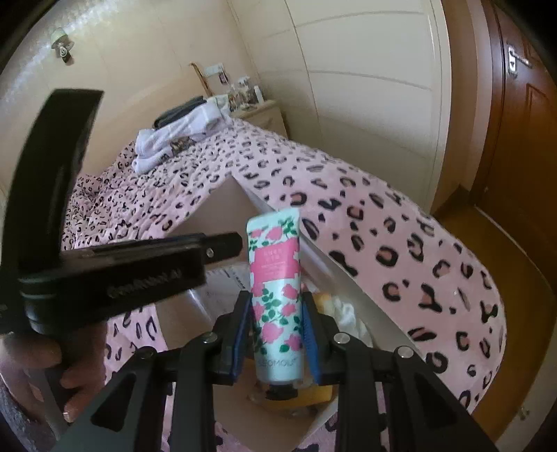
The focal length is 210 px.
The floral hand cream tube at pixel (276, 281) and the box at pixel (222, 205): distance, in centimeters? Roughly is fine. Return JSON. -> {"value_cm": 11}
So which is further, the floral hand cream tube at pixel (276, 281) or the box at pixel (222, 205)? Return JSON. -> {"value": "box"}
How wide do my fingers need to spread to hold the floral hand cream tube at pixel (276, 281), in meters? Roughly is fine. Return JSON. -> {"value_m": 0.03}
